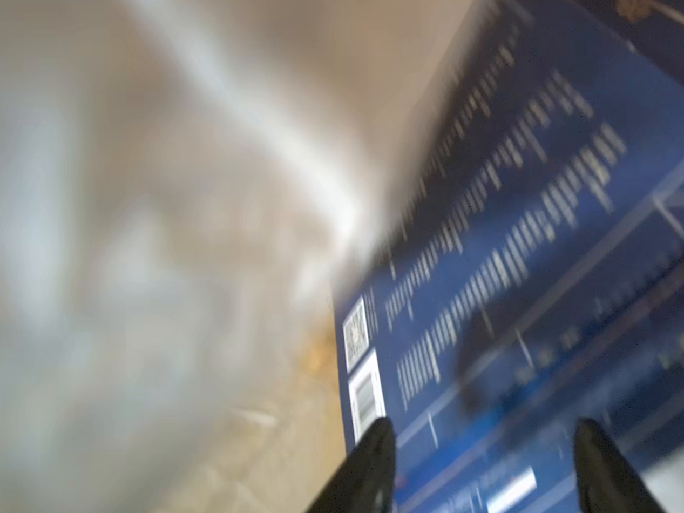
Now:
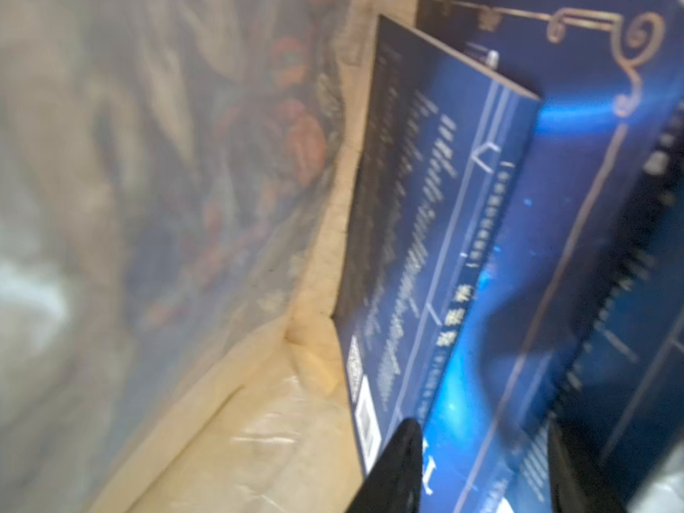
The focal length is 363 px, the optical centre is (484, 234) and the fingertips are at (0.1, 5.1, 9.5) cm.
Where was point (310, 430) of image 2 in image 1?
[295, 412]
